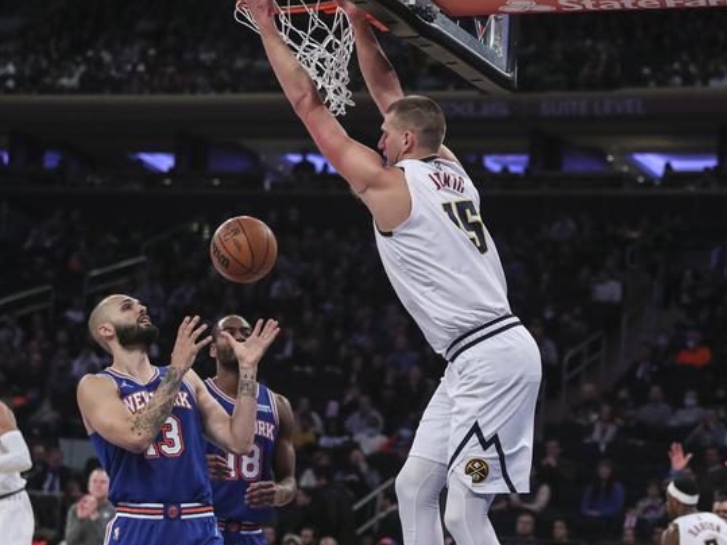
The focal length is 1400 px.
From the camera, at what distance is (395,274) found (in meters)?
6.58

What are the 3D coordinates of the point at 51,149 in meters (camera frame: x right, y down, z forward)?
(-8.15, -3.23, 36.54)

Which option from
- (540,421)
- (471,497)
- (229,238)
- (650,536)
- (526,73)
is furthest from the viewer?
(526,73)

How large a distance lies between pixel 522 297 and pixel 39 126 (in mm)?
15272

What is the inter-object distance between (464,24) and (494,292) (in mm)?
1963

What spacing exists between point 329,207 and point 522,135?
16.9 feet

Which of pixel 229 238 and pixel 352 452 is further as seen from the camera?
pixel 352 452

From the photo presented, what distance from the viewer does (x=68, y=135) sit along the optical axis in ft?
119

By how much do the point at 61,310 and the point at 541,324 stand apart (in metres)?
10.7

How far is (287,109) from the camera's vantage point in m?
31.7

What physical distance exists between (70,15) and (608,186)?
14186mm

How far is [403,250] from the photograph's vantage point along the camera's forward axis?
6.46 metres

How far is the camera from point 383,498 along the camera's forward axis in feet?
59.5

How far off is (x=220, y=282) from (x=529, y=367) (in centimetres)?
2073

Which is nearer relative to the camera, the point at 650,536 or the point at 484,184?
the point at 650,536

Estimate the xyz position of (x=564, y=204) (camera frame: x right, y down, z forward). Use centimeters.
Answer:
(442, -150, 3099)

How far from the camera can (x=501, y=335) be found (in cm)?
651

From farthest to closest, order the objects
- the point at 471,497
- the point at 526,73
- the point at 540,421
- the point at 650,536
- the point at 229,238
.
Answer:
the point at 526,73 > the point at 540,421 > the point at 650,536 > the point at 229,238 > the point at 471,497

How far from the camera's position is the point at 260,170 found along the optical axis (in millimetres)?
35965

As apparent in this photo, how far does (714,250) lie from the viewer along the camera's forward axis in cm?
2786

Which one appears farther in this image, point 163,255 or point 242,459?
point 163,255

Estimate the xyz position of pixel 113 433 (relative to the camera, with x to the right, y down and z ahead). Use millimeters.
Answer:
(-1231, 796, 6904)

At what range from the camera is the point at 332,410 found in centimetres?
2166
